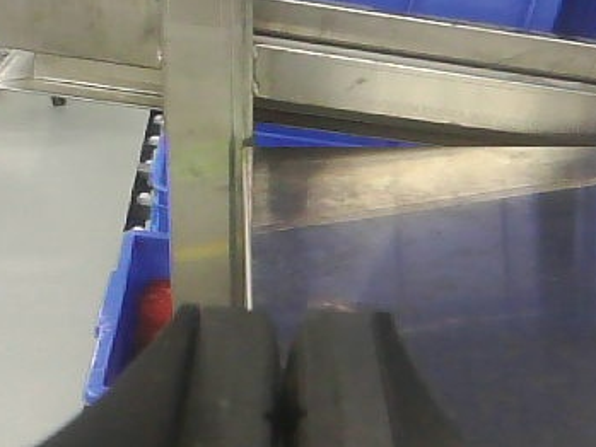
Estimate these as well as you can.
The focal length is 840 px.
<question>How much distance lies between the point at (426,381) and the point at (590,118), point to point, in cm? Leave out the unit.</question>
<answer>36.5</answer>
<question>What's the camera depth reading for the steel shelf post at pixel (205,53), in cm? Leave out the unit.</question>
<answer>58.9</answer>
<question>checking depth order, the point at (590,118) or the point at (344,345) nearer the camera?</question>
<answer>point at (344,345)</answer>
<question>Is the point at (86,195) nearer the camera than the point at (426,381), or is it the reverse?</question>
<answer>point at (426,381)</answer>
